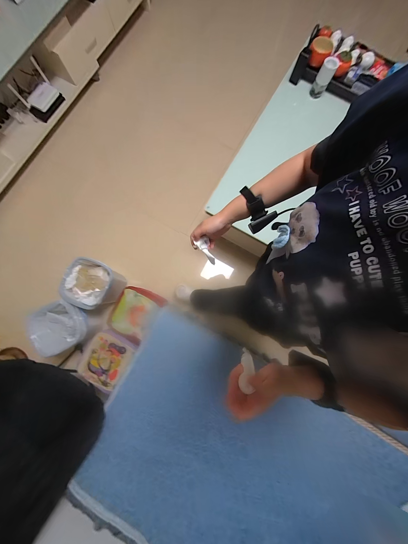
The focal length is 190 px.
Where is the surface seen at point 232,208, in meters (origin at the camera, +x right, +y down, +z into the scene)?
(0.068, -0.149, 0.444)

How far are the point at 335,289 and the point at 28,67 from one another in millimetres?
1970

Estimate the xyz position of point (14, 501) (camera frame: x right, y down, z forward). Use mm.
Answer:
(-741, 896, 732)

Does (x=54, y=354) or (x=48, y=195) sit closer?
(x=54, y=354)

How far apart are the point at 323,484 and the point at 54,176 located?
2352 mm

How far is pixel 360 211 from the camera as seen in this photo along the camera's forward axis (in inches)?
8.30

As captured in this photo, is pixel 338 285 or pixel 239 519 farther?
pixel 239 519

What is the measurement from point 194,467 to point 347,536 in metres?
0.615

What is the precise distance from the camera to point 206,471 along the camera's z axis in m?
0.760

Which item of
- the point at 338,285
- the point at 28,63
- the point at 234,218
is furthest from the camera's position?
the point at 28,63

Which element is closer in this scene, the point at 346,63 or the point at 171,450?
the point at 171,450

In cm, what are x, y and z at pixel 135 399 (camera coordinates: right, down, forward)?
(-30.1, 55.6, 82.0)

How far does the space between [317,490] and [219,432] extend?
448 mm

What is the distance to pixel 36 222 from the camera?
58.96 inches

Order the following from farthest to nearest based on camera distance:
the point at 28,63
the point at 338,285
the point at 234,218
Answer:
the point at 28,63, the point at 234,218, the point at 338,285

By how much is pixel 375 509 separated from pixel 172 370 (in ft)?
3.008

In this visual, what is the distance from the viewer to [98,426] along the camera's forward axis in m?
1.044

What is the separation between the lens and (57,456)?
88.7 centimetres

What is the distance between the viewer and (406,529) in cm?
66.3

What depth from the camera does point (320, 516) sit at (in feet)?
2.411

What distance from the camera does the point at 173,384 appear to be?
82.2 cm

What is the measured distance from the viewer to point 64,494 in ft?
2.630

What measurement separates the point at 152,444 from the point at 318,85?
1906 mm
